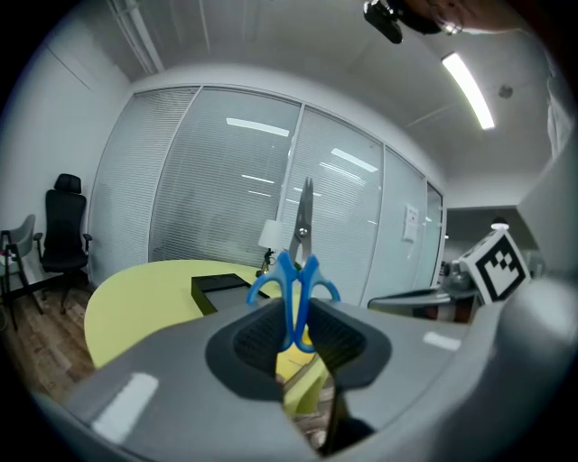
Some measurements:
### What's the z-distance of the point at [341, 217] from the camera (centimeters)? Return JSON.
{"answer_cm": 127.2}

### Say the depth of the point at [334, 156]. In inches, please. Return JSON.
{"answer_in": 48.5}

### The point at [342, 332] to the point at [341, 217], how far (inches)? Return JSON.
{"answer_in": 51.4}

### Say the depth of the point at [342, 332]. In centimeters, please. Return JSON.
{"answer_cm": 6.5}

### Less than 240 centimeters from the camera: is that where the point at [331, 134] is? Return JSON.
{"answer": true}

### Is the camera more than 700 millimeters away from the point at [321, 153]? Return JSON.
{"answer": true}

